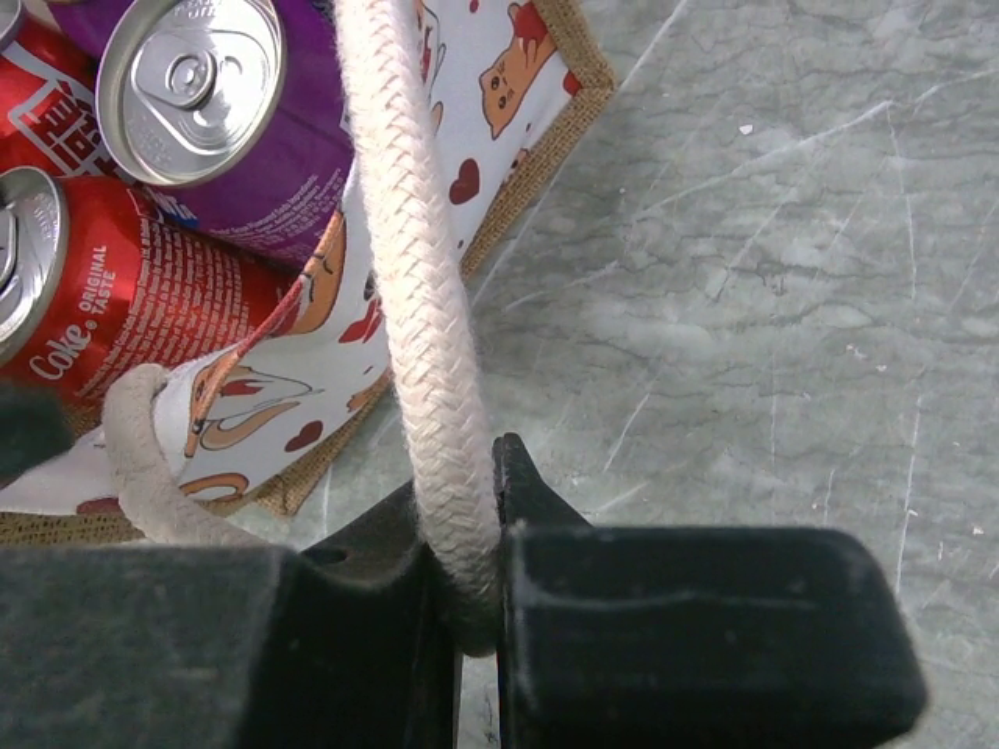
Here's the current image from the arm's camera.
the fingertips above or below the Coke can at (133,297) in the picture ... below
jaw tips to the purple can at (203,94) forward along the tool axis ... 6cm
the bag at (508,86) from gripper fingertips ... 11cm
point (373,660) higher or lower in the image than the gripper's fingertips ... lower
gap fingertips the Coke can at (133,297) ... 9cm
